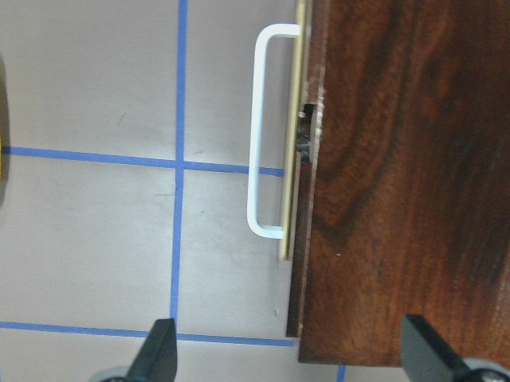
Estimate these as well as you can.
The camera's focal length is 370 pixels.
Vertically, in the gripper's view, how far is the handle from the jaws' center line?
It's 0.16 m up.
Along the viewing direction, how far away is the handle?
0.28 m or so.
